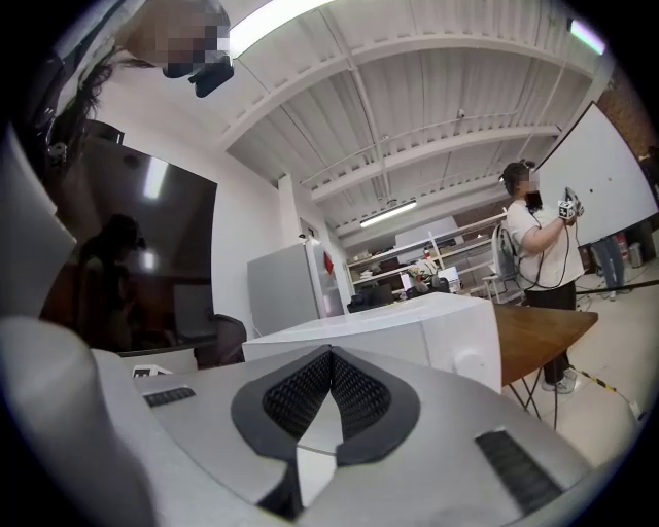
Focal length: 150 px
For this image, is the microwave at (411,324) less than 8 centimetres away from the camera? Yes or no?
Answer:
no
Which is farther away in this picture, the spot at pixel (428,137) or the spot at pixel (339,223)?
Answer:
the spot at pixel (339,223)
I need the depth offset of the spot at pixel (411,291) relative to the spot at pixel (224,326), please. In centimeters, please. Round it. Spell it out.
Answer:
one hundred fifteen centimetres
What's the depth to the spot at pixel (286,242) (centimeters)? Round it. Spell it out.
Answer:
one hundred seventy-five centimetres
